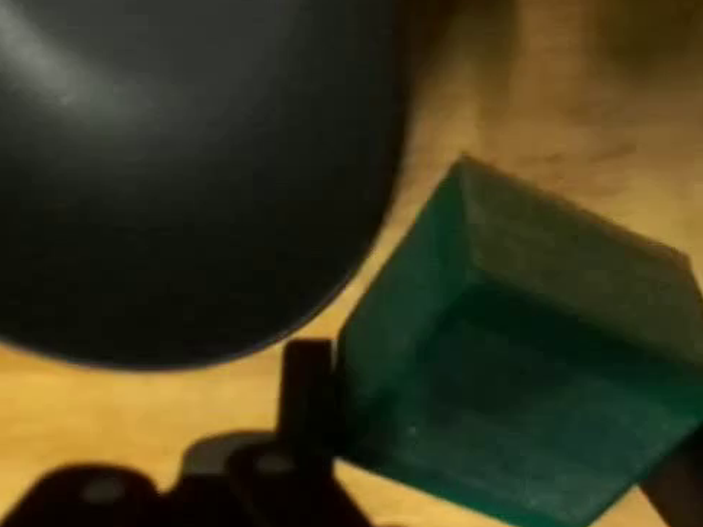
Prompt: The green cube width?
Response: 4.8 cm

